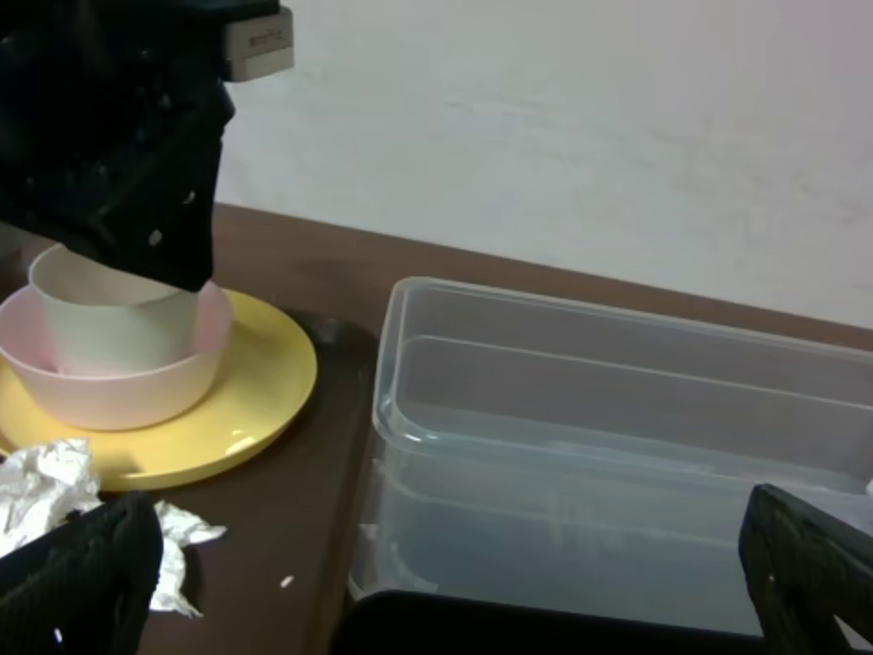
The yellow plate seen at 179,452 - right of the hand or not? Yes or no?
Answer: no
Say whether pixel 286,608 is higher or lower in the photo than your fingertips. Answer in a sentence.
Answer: In the photo, pixel 286,608 appears lower than the fingertips.
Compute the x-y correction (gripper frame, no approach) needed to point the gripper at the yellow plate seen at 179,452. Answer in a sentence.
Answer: To center the yellow plate seen at 179,452 on the tool axis, the gripper moves 13.7 centimeters left and 11.7 centimeters down.
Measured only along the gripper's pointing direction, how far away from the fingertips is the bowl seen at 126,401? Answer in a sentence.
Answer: Along the tool axis, the bowl seen at 126,401 sits beyond the tool tip by 18.0 centimeters.
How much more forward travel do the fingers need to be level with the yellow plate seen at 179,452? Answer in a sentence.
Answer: Depth-wise, along the approach, the yellow plate seen at 179,452 lies in front of the fingers by 18.0 centimeters.
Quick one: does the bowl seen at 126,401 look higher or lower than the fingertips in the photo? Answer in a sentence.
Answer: The bowl seen at 126,401 is higher in the photo.
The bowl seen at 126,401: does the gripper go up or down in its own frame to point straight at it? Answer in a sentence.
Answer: For pointing at the bowl seen at 126,401, the required vertical shift in the gripper frame is down.
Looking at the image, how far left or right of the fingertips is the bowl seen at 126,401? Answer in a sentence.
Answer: Compared with the fingertips, the bowl seen at 126,401 sits off to the side by 15.8 centimeters left.
